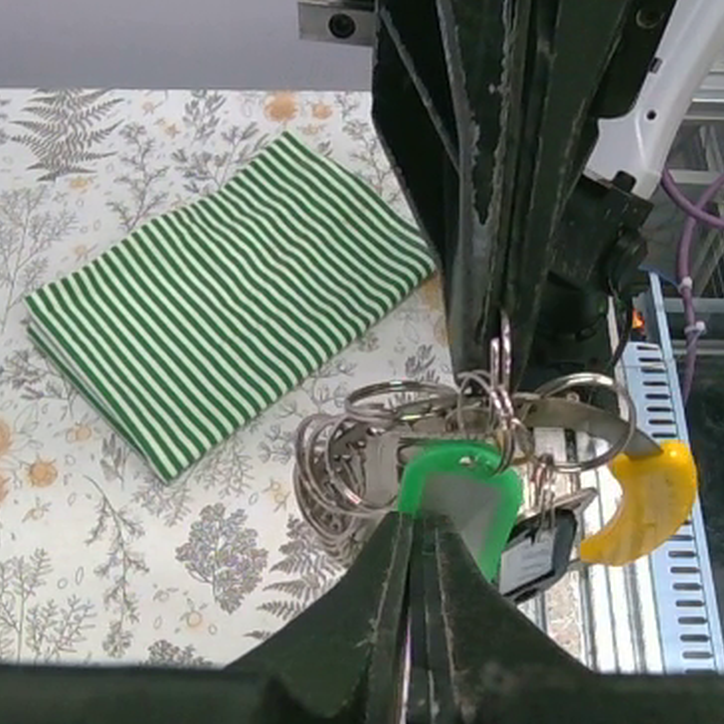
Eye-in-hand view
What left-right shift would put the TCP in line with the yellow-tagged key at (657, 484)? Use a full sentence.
To be in line with the yellow-tagged key at (657, 484), the fingertips should slide 2.1 inches right.

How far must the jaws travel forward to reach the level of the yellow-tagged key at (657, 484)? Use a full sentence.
Along the tool axis, the yellow-tagged key at (657, 484) sits beyond the tool tip by 0.7 inches.

